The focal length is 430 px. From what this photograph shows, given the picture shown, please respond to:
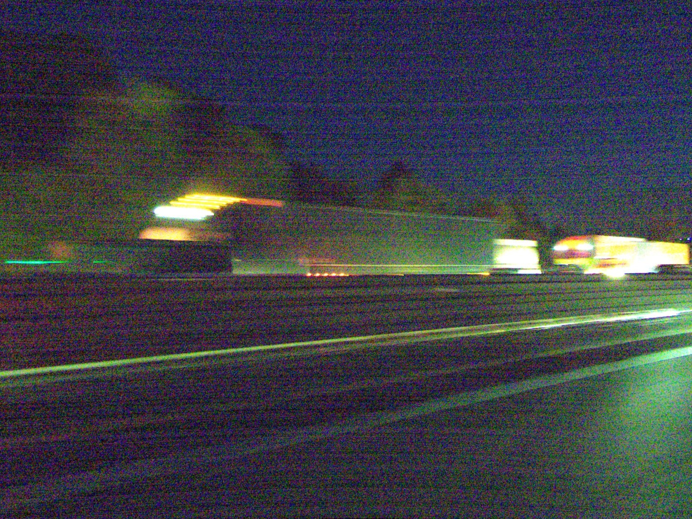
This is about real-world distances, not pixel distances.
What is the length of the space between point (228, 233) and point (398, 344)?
35.9 feet

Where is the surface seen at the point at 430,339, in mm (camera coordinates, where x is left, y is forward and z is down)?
(-1444, 7161, 1301)

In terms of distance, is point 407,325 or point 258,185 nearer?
point 407,325

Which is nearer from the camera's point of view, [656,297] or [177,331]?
[177,331]

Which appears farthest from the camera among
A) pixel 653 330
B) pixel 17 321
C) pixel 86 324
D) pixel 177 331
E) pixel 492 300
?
pixel 653 330

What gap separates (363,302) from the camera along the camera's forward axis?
563 centimetres

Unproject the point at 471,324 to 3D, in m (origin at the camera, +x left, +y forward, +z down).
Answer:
(-1.95, 6.51, 0.96)

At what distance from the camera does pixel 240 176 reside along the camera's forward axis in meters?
28.5

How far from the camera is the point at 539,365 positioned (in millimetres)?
6091

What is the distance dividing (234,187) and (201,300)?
24.6 meters

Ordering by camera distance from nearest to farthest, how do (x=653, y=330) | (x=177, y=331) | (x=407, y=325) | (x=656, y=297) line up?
(x=177, y=331) → (x=407, y=325) → (x=653, y=330) → (x=656, y=297)

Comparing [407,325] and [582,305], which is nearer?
[407,325]

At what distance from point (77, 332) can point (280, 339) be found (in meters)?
2.00

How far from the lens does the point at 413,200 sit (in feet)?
125

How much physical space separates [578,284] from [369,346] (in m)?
4.27

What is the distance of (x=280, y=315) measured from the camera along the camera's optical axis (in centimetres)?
504

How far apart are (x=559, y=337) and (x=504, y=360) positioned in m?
2.19

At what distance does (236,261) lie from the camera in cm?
894

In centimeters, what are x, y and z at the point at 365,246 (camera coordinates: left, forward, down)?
(-87, 1882, -54)

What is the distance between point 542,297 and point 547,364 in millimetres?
1567

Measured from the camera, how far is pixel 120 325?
14.0ft

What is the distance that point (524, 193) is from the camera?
1978 inches

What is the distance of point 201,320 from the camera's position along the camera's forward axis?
4.64 meters
